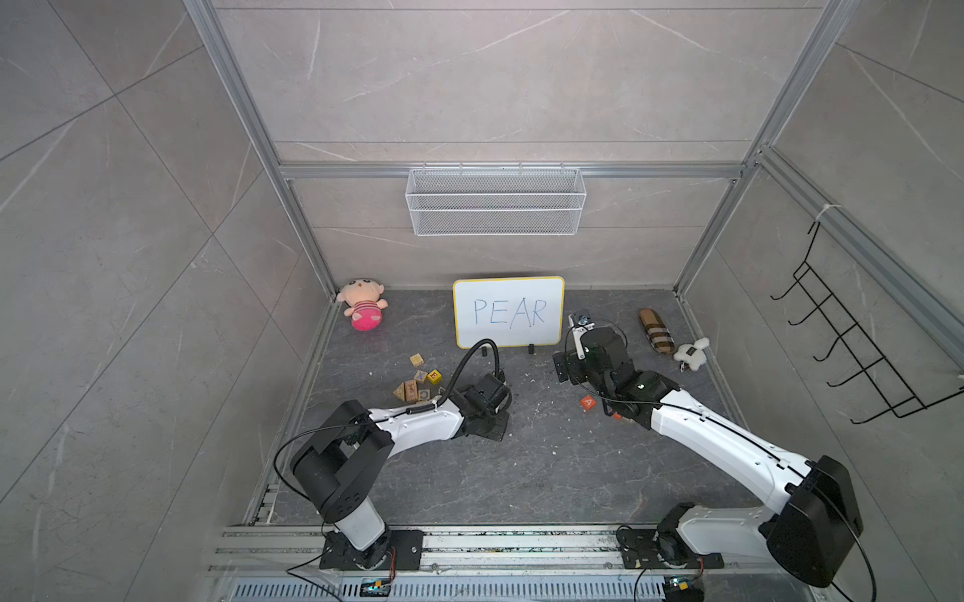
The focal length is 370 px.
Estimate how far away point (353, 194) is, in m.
1.009
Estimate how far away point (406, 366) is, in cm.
104.3
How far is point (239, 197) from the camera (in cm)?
82.0
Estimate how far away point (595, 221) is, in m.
1.066
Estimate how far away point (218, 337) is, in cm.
75.8
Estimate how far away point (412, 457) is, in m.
0.880
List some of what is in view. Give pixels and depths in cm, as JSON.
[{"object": "pink plush doll", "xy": [362, 297], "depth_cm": 111.8}, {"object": "white plush dog toy", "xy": [692, 356], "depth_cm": 102.6}, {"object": "striped brown glasses case", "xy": [657, 334], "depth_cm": 107.9}, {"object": "black wire hook rack", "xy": [898, 396], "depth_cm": 60.6}, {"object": "white wire mesh basket", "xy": [434, 209], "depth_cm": 95.6}]
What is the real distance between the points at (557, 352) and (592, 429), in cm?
29.7
